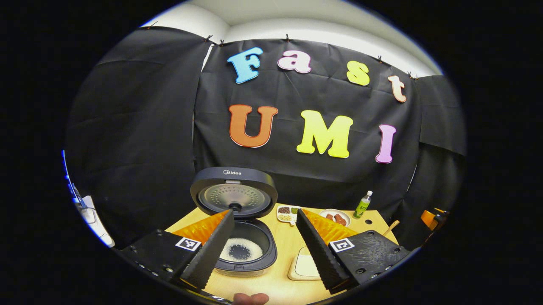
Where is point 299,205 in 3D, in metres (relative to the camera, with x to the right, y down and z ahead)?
(0.192, 0.367, 0.786)

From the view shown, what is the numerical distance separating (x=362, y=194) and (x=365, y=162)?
247 mm

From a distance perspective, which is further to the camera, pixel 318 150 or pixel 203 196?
pixel 318 150

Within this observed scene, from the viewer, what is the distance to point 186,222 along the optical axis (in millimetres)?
439

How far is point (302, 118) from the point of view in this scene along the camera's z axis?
725 millimetres

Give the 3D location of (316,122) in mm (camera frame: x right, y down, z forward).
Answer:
(265, -208, 713)

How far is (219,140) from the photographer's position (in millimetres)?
792

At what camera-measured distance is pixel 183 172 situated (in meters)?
0.781

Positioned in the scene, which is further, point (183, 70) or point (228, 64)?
point (228, 64)

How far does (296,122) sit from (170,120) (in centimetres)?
75.7

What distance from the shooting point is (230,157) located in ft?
2.630

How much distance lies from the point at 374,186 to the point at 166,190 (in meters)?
1.352

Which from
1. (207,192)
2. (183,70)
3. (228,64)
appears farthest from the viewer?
(228,64)

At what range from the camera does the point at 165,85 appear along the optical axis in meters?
0.518

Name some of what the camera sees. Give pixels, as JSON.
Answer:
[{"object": "dark rice cooker", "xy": [244, 258]}, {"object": "flat cream dish", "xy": [305, 267]}]

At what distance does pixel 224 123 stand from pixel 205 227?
77.6 cm

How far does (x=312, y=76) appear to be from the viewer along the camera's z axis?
25.87 inches

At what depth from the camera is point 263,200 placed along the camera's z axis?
0.338 m
